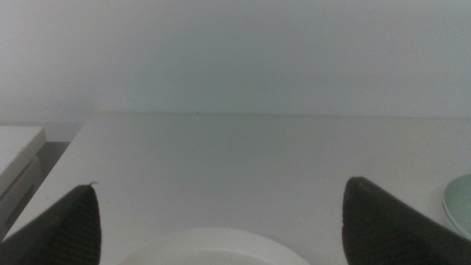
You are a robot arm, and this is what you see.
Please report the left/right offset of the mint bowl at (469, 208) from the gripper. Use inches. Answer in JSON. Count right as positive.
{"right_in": 10.9}

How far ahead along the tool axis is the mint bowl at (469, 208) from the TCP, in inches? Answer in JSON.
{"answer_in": 10.3}

